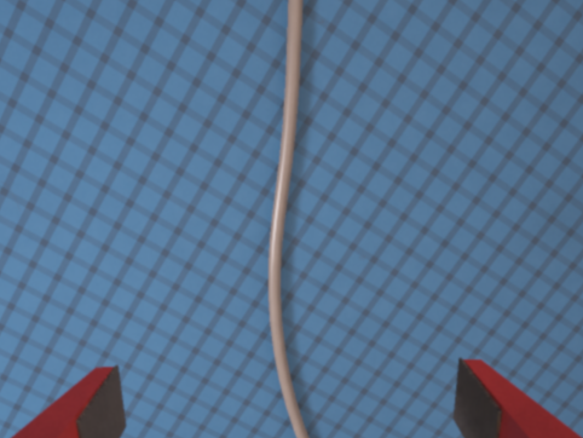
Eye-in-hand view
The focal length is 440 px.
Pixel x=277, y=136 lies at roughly 206 mm from the camera.
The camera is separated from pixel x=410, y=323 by 227 mm.
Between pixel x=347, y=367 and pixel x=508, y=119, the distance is 147 mm.
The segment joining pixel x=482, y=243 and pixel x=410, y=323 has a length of 54 mm.
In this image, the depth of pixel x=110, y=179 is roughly 206 mm.
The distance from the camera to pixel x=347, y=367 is 231 mm.
